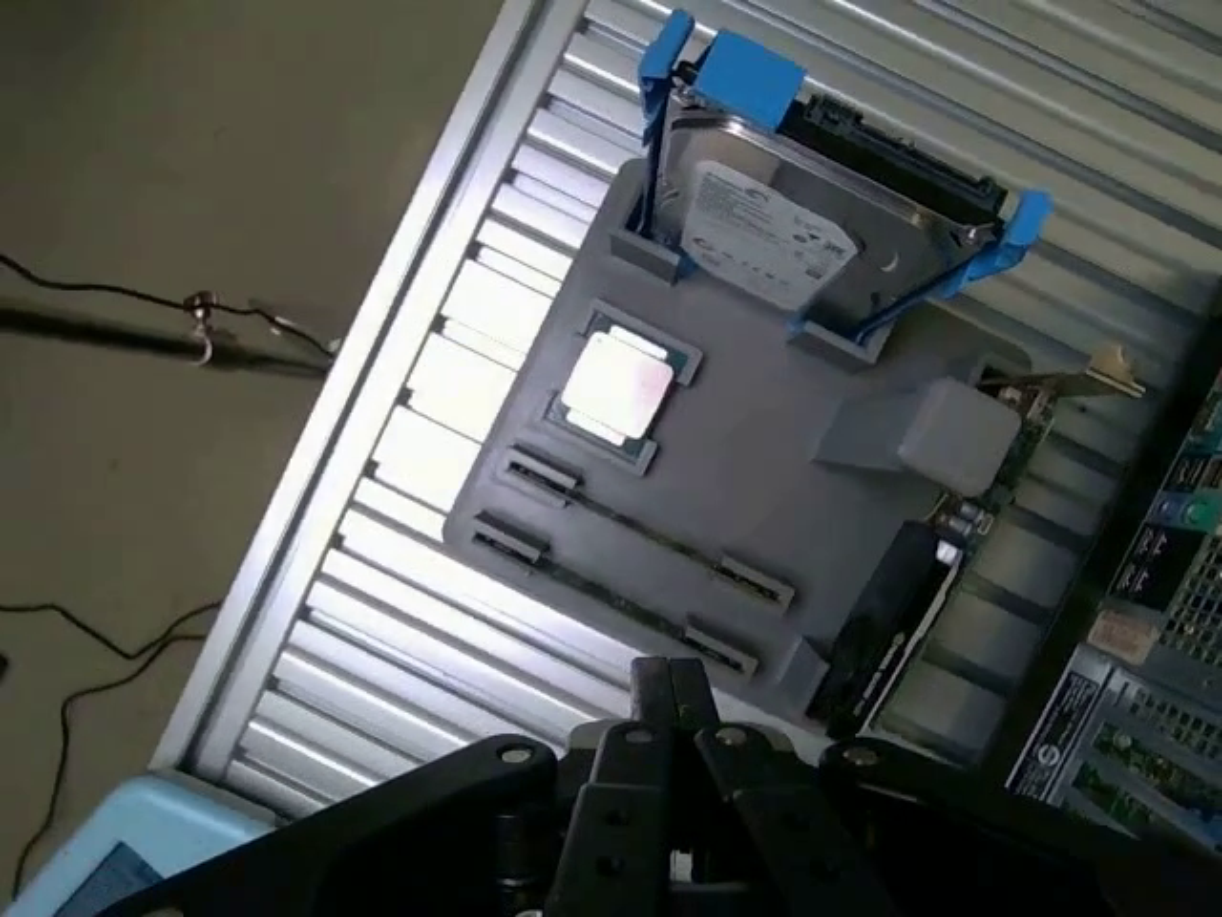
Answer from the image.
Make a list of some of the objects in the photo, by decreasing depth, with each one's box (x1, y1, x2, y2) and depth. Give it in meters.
black cable: [2, 600, 220, 900]; 1.262 m
gray plastic tray: [445, 162, 1027, 720]; 0.357 m
light blue device: [4, 774, 275, 917]; 0.342 m
hard drive: [651, 59, 1006, 338]; 0.234 m

